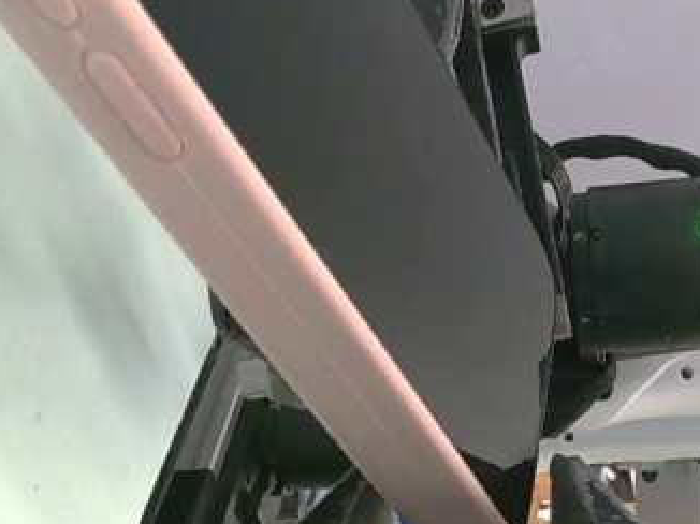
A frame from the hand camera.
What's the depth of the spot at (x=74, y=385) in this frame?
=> 327 mm
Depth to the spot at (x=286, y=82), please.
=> 100 mm
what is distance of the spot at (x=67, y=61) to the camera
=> 83 mm
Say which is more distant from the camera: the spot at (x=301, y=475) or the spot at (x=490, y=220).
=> the spot at (x=301, y=475)
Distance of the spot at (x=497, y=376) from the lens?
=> 133 mm
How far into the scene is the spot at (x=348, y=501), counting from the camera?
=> 113 mm
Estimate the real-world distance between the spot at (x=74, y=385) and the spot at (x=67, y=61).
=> 265 mm
